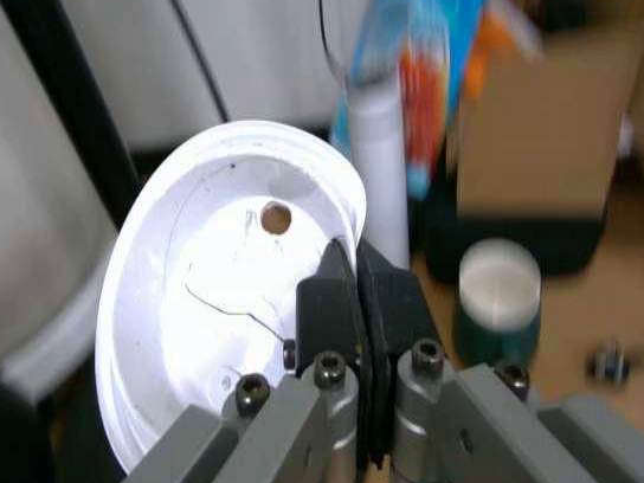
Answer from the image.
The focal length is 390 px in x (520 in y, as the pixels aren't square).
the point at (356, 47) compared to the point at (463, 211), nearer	the point at (463, 211)
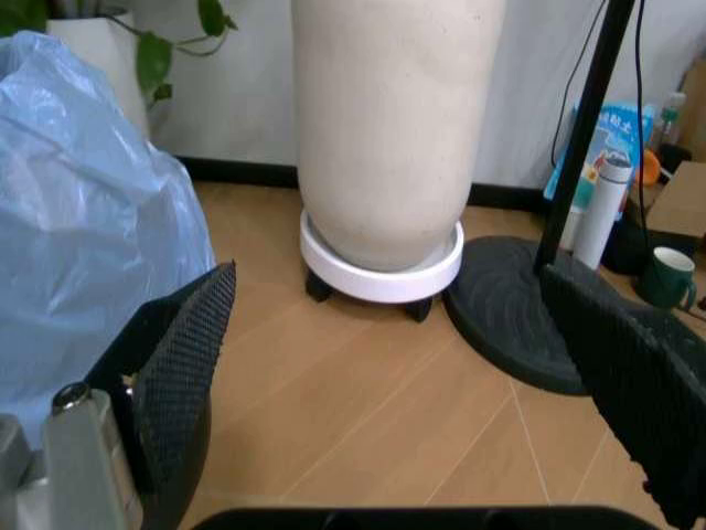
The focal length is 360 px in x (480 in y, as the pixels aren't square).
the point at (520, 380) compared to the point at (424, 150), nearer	the point at (424, 150)
